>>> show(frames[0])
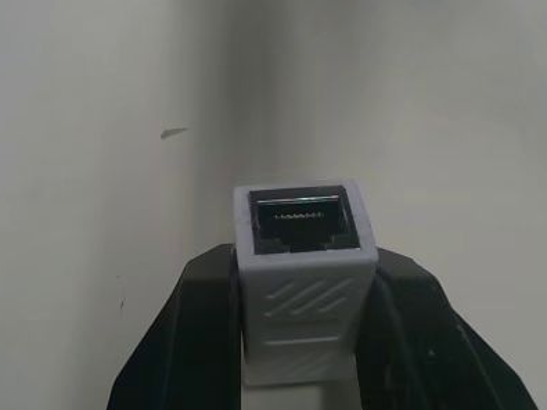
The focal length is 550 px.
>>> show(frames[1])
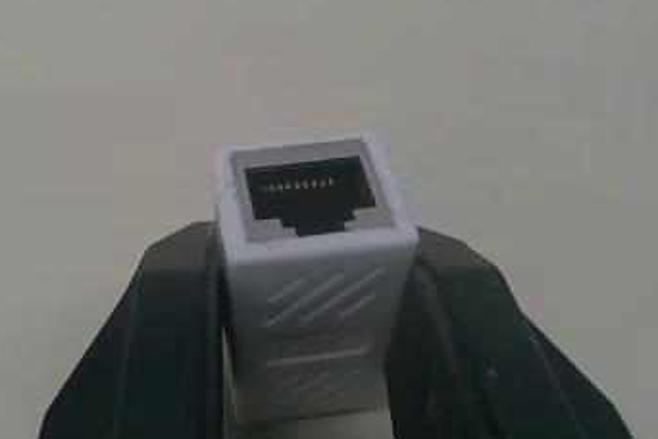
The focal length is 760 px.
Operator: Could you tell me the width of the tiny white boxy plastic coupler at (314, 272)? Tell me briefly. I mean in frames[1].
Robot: Edge to edge, the tiny white boxy plastic coupler at (314, 272) spans 0.019 m.
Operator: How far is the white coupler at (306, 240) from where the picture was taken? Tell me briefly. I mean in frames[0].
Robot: From where the picture was taken, the white coupler at (306, 240) is about 0.085 m away.
